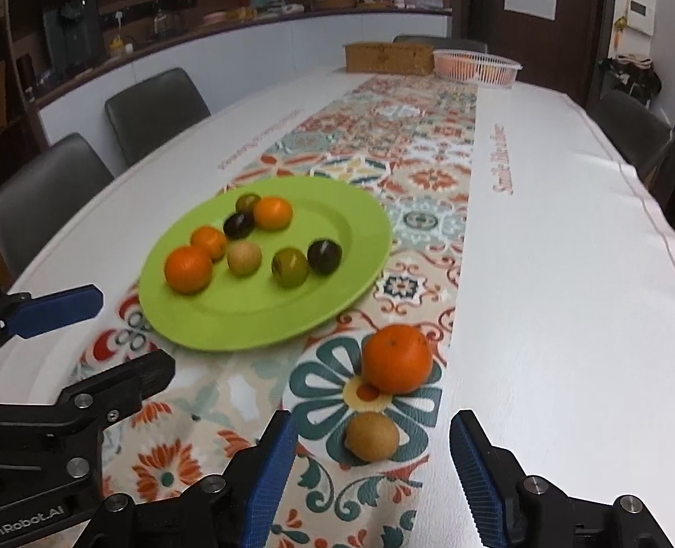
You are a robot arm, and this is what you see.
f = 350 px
Of the white basket and the surface at (105, 241), which has the smaller depth? The surface at (105, 241)
What's the range from the camera to the wicker box? Report lengths in mm. 885 mm
Is there a tan round fruit in view? (Y/N) Y
How much more distant from the viewpoint is the surface at (473, 183) than the surface at (299, 387)? Report lengths in mm. 167 mm
How far is the surface at (587, 210) from the surface at (439, 537)? Report lengths in mm. 378 mm
